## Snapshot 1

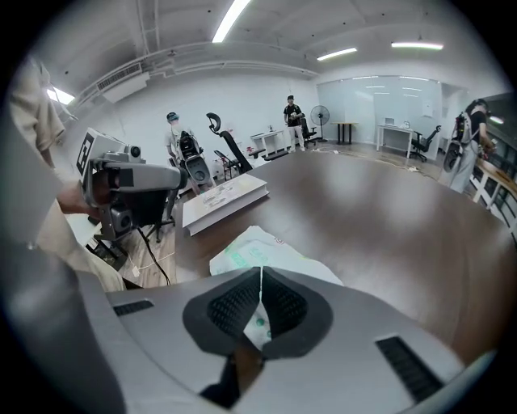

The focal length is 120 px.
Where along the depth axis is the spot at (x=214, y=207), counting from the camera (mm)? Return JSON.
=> {"answer_mm": 325}
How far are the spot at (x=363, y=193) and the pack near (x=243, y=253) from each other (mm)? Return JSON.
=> {"answer_mm": 342}
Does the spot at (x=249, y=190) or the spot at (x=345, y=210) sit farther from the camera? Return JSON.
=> {"answer": "spot at (x=249, y=190)"}
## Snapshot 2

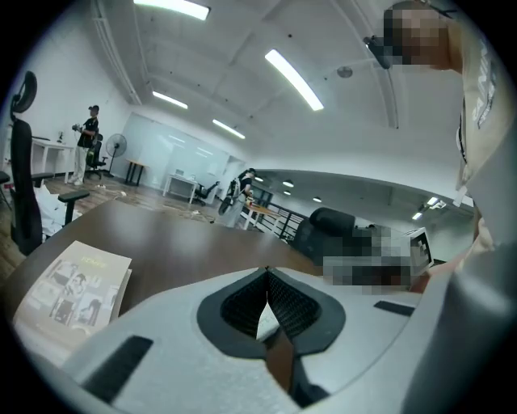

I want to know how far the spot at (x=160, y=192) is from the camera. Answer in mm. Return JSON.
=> {"answer_mm": 3410}
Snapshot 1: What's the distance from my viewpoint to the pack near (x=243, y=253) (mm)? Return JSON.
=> {"answer_mm": 174}
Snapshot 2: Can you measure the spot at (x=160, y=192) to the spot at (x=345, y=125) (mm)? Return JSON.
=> {"answer_mm": 5696}
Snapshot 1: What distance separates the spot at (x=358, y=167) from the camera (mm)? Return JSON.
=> {"answer_mm": 403}
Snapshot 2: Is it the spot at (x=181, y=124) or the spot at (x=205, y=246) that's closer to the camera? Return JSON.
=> {"answer": "spot at (x=205, y=246)"}
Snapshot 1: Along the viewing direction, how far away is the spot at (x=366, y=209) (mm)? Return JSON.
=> {"answer_mm": 234}
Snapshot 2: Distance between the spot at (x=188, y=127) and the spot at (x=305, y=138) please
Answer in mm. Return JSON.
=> {"answer_mm": 4115}
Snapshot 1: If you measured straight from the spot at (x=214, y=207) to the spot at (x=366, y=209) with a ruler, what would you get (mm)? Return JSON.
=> {"answer_mm": 386}
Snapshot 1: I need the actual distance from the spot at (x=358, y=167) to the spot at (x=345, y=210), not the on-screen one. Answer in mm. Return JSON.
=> {"answer_mm": 299}
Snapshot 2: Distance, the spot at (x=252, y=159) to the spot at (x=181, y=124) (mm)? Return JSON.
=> {"answer_mm": 3269}
